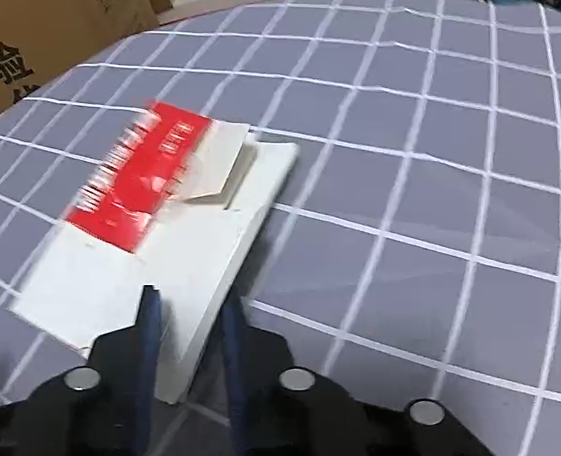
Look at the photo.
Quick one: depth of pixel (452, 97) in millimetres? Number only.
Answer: 178
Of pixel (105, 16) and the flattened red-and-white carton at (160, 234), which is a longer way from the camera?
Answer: pixel (105, 16)
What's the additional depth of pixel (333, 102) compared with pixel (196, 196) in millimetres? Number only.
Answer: 40
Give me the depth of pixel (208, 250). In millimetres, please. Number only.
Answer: 140
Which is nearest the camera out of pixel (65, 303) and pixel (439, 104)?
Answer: pixel (65, 303)
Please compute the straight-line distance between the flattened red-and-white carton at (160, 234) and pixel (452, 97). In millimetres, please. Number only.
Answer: 140
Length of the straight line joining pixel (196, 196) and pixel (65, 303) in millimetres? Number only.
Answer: 62
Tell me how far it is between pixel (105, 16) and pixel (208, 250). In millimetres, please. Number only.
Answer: 752
